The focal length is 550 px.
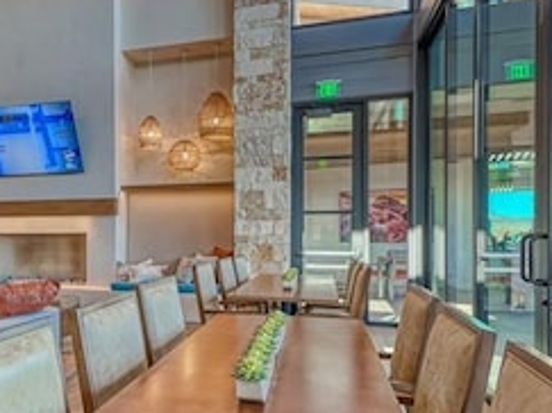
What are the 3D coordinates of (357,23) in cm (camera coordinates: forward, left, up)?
(635, -74, 192)

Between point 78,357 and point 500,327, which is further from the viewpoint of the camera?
point 500,327

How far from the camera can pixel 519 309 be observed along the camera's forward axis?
11.0ft

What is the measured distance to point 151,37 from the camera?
6809 millimetres

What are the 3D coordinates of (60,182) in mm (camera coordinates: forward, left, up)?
(6754, 2841, 303)

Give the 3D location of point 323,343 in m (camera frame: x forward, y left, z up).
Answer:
(2.09, -0.14, -0.51)

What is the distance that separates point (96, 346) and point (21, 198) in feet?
19.8

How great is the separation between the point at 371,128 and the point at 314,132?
1.98 ft

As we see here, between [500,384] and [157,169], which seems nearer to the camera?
[500,384]

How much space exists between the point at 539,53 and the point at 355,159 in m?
3.68

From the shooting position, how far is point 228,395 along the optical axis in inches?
54.1

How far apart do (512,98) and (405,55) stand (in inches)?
115

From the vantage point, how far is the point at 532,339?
307 centimetres

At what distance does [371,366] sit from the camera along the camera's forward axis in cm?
178

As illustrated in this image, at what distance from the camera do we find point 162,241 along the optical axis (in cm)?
720

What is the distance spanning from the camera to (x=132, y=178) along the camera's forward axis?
7.06 metres

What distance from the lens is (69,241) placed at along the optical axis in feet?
23.9

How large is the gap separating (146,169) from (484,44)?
175 inches

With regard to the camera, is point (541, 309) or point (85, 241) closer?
point (541, 309)

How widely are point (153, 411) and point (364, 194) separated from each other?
5.37 metres

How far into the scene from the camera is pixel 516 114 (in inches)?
133

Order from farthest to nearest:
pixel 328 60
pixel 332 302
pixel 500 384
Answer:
1. pixel 328 60
2. pixel 332 302
3. pixel 500 384

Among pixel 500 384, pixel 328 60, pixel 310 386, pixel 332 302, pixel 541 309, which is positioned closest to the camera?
pixel 500 384
